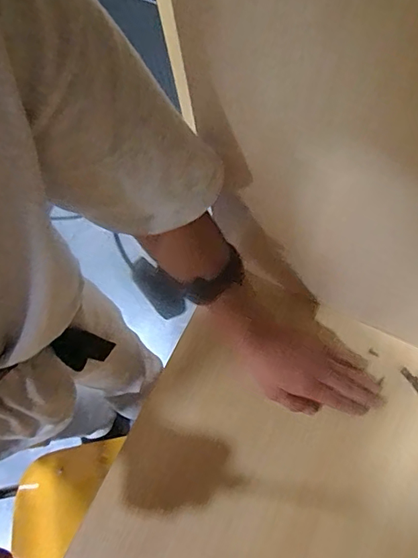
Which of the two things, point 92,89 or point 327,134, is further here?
point 327,134

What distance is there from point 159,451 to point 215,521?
0.338ft

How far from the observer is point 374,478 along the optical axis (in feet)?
1.780

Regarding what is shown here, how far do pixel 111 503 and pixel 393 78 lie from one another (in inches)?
20.85

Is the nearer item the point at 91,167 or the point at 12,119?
the point at 12,119

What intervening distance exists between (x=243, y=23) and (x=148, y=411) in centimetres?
46.1

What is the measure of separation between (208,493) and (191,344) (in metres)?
0.177

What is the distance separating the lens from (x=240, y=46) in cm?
27.5

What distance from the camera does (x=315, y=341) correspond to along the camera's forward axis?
0.577 metres

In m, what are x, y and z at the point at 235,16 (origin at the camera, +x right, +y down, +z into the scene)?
(0.015, -0.142, 0.256)

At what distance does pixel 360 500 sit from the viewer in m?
0.537

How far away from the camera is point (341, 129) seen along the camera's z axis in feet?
0.989

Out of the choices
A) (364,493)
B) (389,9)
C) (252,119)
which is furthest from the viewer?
(364,493)

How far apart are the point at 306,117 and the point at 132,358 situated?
0.611 metres

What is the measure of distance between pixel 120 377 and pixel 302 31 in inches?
26.95

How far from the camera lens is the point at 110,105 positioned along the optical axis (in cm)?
26.7

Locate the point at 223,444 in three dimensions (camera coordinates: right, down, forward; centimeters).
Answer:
(1.9, 20.1, 57.8)

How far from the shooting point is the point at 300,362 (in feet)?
1.801

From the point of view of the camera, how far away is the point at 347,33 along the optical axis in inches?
9.37

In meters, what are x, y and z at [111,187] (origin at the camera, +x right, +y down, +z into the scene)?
(-0.065, -0.061, 0.322)

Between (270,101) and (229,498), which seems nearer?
(270,101)

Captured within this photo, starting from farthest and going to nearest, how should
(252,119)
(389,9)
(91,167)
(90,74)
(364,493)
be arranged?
(364,493) → (252,119) → (91,167) → (90,74) → (389,9)

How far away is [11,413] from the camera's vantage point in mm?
533
